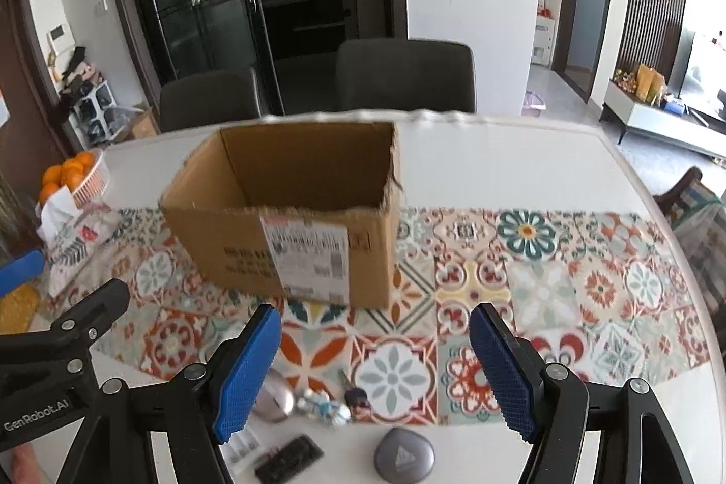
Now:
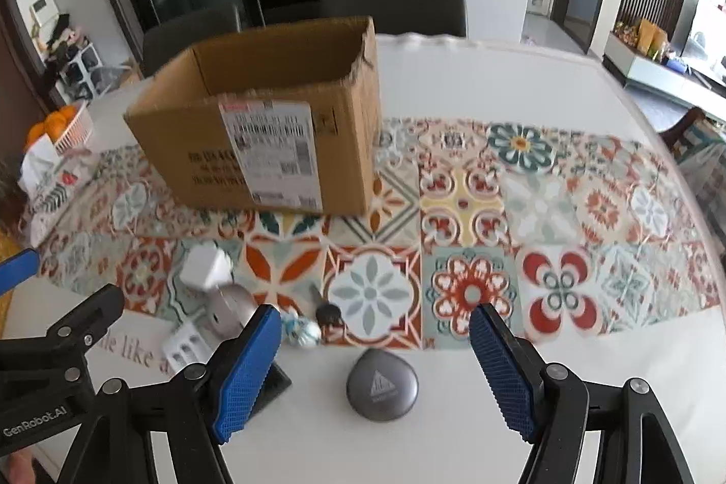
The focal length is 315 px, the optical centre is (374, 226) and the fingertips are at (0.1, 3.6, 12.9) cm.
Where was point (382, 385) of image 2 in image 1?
[404, 457]
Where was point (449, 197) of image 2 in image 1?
[462, 289]
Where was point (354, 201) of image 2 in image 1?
[379, 298]
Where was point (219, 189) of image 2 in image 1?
[251, 278]
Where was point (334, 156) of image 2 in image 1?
[364, 266]
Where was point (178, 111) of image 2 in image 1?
[217, 214]
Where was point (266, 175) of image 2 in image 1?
[299, 273]
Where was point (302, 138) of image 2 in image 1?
[337, 251]
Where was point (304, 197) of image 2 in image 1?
[333, 293]
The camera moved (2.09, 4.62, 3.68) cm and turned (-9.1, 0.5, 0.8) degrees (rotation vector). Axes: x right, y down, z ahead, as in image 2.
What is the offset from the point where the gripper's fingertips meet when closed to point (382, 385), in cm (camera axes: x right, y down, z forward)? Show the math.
Match in image 1: (404, 457)
Lens distortion: too large to triangulate
Depth by eye ≈ 20.5 cm
Right of the camera ≈ 0.5 cm
Down from the camera ≈ 11.4 cm
From the fingertips = (right, down, depth) - fingertips = (0.5, 11.4, 20.5) - (0.1, 3.6, 12.9) = (0.4, 7.8, 7.6) cm
Between the fingers? no
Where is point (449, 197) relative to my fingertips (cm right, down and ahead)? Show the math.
Match in image 1: (462, 289)
Lens distortion: too large to triangulate
Depth by eye ≈ 32.6 cm
Right of the camera ≈ 7.9 cm
Down from the camera ≈ -3.1 cm
From the fingertips = (right, down, depth) - fingertips = (7.9, -3.1, 32.6) - (0.1, 3.6, 12.9) = (7.8, -6.7, 19.7) cm
Between the fingers? no
